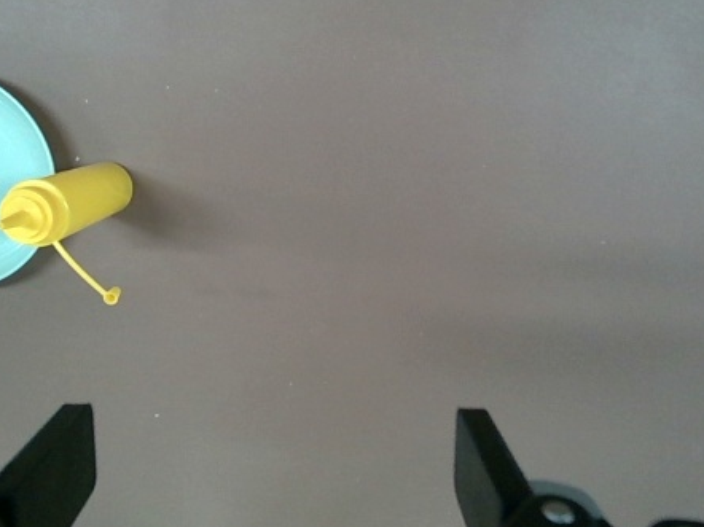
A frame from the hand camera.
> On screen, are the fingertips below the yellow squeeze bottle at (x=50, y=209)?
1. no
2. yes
2
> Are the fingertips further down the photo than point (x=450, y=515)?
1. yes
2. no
2
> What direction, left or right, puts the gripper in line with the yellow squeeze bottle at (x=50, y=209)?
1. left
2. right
1
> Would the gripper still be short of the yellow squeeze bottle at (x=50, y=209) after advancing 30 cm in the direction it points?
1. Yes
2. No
2
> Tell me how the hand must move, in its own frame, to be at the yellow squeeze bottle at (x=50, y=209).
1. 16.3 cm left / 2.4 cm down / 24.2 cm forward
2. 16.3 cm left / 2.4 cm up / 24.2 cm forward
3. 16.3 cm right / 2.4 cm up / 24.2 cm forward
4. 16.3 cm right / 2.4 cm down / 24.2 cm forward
2
